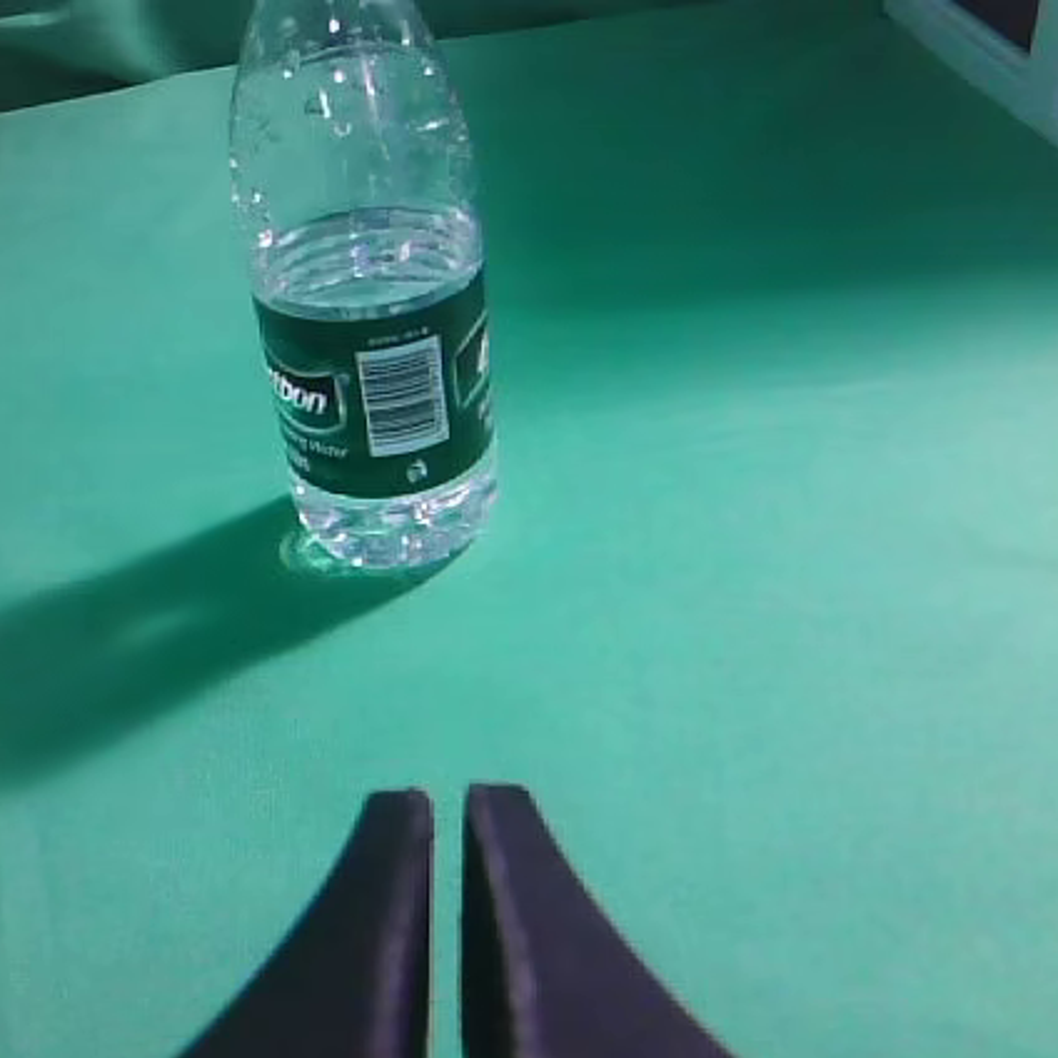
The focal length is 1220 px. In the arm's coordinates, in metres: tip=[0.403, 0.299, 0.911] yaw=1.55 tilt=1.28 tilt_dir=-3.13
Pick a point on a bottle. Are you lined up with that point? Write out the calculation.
Bottle: at (348, 131)
Spot straight below the gripper: below the picture
Error right in the picture ≈ -0.021 m
Error up in the picture ≈ 0.204 m
Picture right, in the arm's axes = (cos(yaw), sin(yaw)) = (cos(1.55), sin(1.55)) = (0.021, 1.000)
Picture up, in the arm's axes = (-sin(yaw), cos(yaw)) = (-1.000, 0.021)
Move = error right × picture right + error up × picture up = -0.021 × (0.021, 1.000) + 0.204 × (-1.000, 0.021) = (-0.204, -0.017) m
Goal = tip + move = (0.403, 0.299) + (-0.204, -0.017) = (0.199, 0.282) m
Distance to move = √((-0.204)² + (-0.017)²) = 0.205 m
Lined up (within 0.02 m)? 0.205 ≥ 0.02, so no
